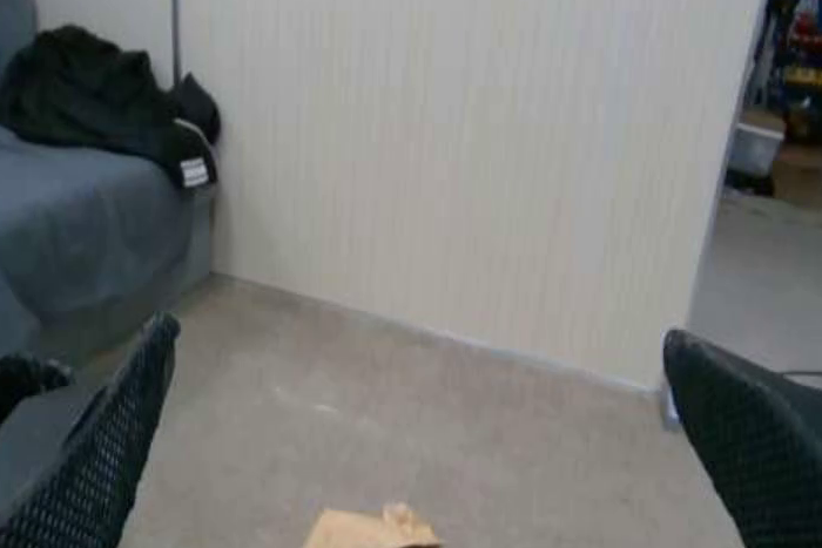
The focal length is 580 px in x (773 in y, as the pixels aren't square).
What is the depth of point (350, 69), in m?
1.389
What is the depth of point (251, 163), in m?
1.522
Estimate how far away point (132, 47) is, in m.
1.515
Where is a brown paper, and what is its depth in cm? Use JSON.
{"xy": [349, 543], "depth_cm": 82.0}
